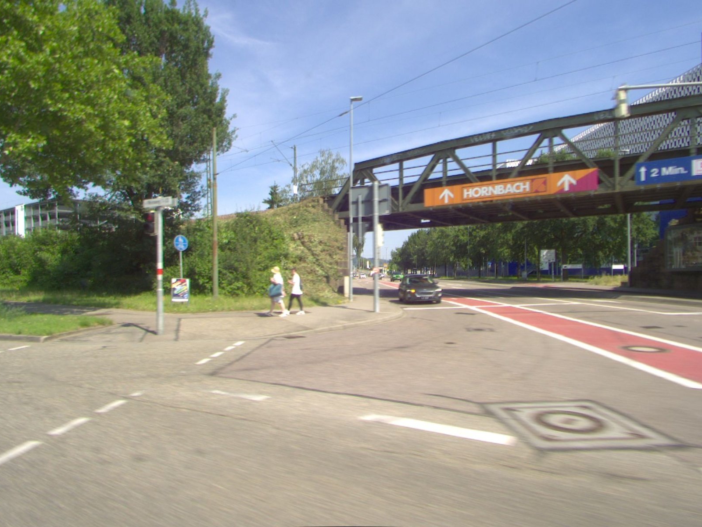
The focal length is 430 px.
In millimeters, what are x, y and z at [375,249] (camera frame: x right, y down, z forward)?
(895, -503, 15689)

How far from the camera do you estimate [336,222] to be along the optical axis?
2895 cm

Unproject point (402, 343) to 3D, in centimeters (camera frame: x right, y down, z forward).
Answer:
(111, 167, 933)

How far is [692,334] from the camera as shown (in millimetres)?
10072

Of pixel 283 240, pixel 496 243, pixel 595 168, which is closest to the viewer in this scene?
pixel 595 168

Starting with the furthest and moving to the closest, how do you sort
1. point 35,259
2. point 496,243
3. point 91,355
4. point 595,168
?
point 496,243 > point 35,259 > point 595,168 > point 91,355

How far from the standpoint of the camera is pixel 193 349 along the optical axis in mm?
8791

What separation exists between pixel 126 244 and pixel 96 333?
1567cm

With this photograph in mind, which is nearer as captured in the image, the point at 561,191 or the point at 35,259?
the point at 561,191

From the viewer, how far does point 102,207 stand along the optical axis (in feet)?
74.0

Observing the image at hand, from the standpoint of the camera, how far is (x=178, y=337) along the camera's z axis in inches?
409

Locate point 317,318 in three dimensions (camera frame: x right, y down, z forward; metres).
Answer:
(-1.04, 1.63, 13.29)

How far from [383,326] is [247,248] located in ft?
44.5

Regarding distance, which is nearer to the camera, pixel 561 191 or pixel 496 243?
pixel 561 191

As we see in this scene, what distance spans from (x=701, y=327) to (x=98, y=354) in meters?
14.2

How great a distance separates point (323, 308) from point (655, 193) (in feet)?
63.9

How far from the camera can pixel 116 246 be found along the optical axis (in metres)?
27.4

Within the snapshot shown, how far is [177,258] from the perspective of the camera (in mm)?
26626

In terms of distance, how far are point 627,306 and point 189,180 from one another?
24.4 m

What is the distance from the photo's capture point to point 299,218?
28462 mm

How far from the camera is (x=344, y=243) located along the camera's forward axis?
87.5ft

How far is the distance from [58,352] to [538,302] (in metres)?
18.5

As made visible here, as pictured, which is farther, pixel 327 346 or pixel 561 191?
pixel 561 191
